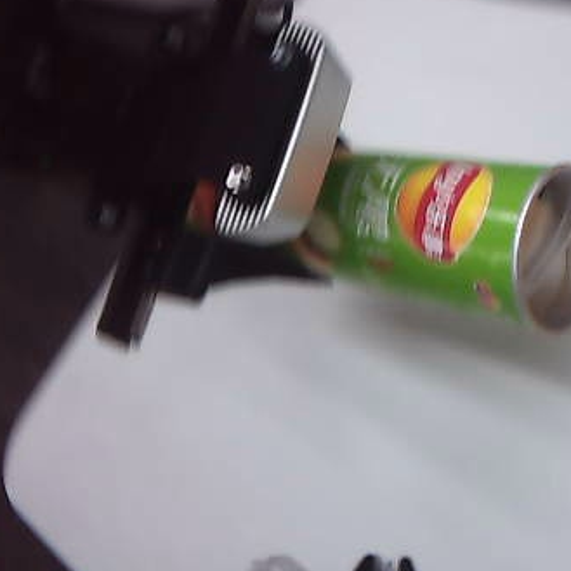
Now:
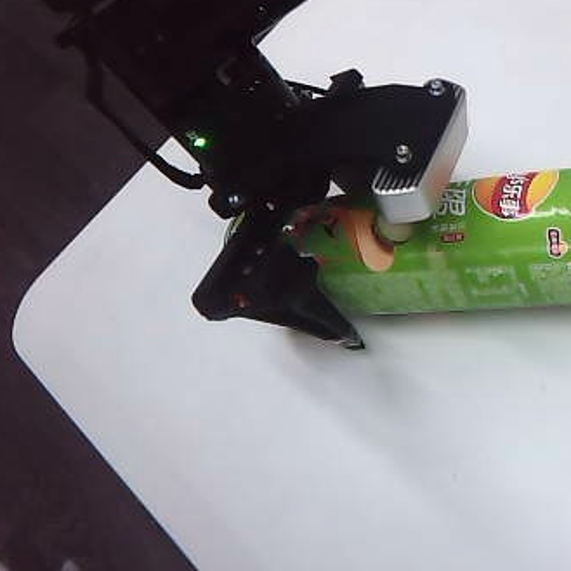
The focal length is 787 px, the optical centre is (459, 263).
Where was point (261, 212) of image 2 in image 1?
moved
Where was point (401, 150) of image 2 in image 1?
moved
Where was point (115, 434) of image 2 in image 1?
out of view
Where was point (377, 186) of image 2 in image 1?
moved
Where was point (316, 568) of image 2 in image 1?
out of view
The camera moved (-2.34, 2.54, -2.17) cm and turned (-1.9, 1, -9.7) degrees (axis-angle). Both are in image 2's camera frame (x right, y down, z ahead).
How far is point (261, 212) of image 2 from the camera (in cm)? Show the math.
In image 1: it moved, so can't triangulate
Depth ≈ 37.2 cm
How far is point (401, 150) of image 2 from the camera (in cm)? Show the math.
In image 1: it moved, so can't triangulate
Depth ≈ 33.4 cm
